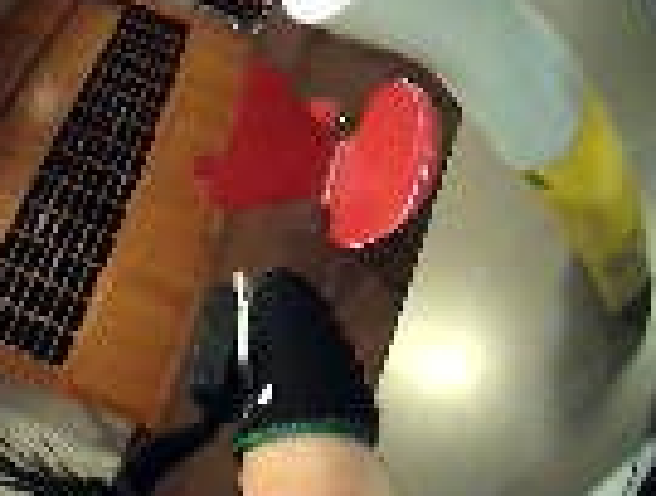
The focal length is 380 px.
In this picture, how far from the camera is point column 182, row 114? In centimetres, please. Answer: The camera is 340.8 centimetres from point column 182, row 114.
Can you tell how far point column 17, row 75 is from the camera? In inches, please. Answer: Roughly 96.4 inches.
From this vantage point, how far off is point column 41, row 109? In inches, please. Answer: Maybe 100.6 inches.
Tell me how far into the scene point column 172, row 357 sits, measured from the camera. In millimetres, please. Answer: 2852 millimetres, roughly.
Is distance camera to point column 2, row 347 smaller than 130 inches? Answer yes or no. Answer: Yes
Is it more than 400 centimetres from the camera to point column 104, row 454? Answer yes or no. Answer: No
